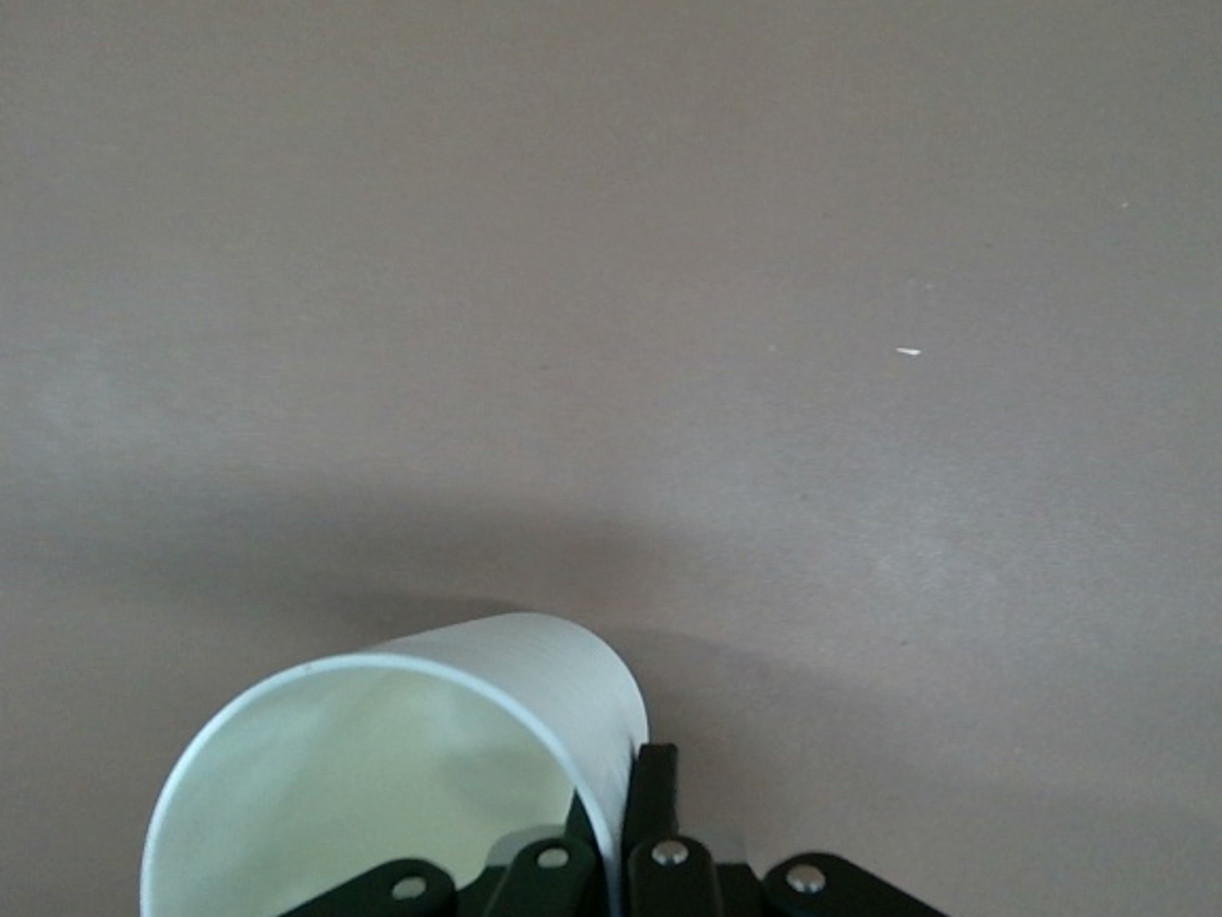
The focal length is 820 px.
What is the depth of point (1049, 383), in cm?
23.4
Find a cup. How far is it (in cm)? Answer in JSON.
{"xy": [435, 744], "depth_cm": 19.4}
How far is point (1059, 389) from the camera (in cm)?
23.4
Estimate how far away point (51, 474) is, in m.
0.23
